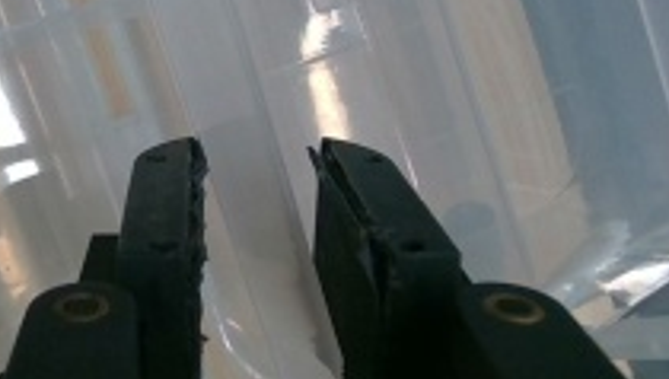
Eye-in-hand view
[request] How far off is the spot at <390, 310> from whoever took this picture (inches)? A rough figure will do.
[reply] 3 inches
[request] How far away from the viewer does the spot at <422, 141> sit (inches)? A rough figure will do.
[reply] 14 inches
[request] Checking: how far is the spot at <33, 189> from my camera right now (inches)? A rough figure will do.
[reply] 10 inches
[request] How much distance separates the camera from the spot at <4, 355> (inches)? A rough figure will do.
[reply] 10 inches
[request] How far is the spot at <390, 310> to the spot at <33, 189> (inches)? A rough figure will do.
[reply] 8 inches
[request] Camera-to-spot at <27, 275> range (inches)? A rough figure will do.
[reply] 10 inches
